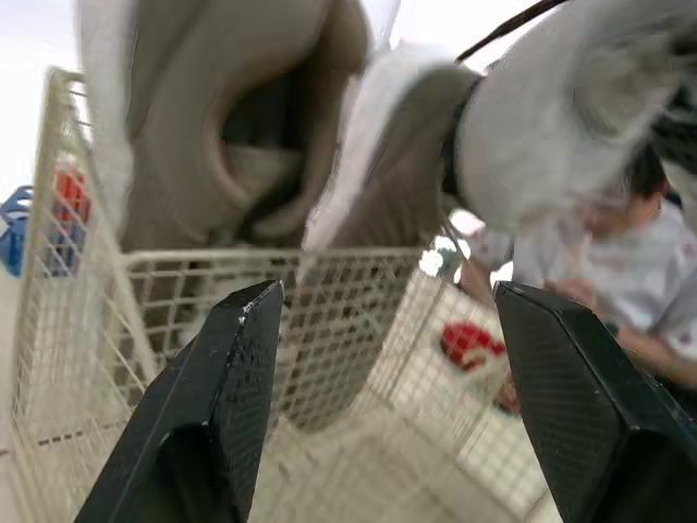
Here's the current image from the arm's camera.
Verify: pixel (x=277, y=230) has smaller depth from the camera than pixel (x=668, y=339). Yes or no? yes
From where this photo was taken, how far away is pixel (x=268, y=187)? Say it as you would aloud. seven inches
Pixel (x=216, y=337) — depth? Say it as you would aloud. three inches
How far from pixel (x=148, y=89) is pixel (x=268, y=187)? Say it as you would aloud. two inches
Depth to pixel (x=148, y=89), please. Say it as you would aloud. five inches
Compared with pixel (x=109, y=239), is pixel (x=536, y=357) farther from the camera? Yes or no? no
